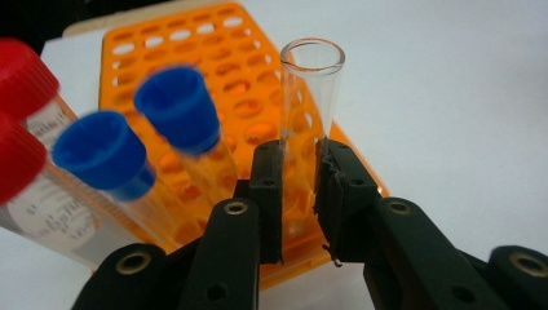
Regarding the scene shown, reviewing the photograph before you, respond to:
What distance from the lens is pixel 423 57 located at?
0.867 ft

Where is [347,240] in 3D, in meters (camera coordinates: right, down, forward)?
(0.019, 0.022, 0.073)

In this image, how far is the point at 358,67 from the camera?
261 mm

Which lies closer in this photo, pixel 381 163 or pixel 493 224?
pixel 493 224

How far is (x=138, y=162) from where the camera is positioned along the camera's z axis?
0.226 feet

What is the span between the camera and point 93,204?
0.265 feet

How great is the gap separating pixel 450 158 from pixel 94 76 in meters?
0.33

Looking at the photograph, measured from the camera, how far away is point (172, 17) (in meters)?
0.25

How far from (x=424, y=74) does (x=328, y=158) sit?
0.695 feet

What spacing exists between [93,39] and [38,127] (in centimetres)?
33.8

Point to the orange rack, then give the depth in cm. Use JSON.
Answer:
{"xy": [226, 69], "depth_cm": 19.5}

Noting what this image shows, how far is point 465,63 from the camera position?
9.97 inches

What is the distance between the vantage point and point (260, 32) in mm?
221

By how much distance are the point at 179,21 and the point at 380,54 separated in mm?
191

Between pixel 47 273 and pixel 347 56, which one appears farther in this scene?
pixel 347 56

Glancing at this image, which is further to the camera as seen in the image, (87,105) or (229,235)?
(87,105)

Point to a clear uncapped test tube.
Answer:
(310, 97)

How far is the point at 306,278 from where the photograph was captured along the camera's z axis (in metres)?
0.15

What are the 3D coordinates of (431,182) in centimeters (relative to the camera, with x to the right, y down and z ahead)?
(9.9, 1.7, 17.7)
